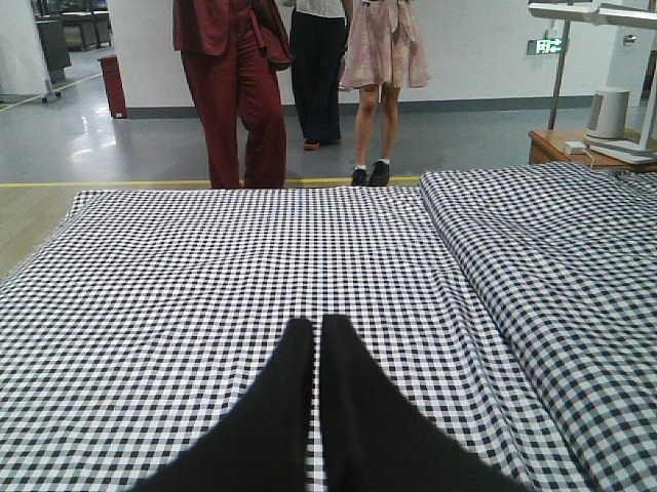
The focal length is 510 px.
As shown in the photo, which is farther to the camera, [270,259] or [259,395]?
[270,259]

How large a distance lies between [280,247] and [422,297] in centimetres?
36.3

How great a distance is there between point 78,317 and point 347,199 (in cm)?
76.4

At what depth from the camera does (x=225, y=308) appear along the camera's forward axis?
37.46 inches

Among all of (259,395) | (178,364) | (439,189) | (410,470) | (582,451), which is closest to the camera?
(410,470)

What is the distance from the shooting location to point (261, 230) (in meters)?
1.268

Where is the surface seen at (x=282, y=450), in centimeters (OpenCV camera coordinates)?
(-0.5, 3.4, 7.7)

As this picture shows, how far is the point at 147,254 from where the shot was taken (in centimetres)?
116.6

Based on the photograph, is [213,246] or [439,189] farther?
[439,189]

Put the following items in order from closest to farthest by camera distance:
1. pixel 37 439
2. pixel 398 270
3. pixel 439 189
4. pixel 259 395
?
pixel 259 395, pixel 37 439, pixel 398 270, pixel 439 189

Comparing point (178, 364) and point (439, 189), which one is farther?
point (439, 189)

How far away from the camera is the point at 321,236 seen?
1224 millimetres

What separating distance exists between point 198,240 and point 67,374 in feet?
1.603

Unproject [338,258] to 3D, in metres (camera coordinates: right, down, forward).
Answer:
(0.049, 0.075, 1.117)

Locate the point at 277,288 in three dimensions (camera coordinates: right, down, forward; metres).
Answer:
(-0.076, 0.127, 1.012)

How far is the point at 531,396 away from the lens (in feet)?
2.353

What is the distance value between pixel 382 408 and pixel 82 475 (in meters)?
0.667

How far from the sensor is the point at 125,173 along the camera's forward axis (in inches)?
131.93

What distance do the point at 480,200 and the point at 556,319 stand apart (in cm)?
53.3

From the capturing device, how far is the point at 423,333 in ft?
2.848

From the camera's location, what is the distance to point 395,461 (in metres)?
0.076

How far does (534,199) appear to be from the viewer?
3.986ft

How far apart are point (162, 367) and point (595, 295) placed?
694mm
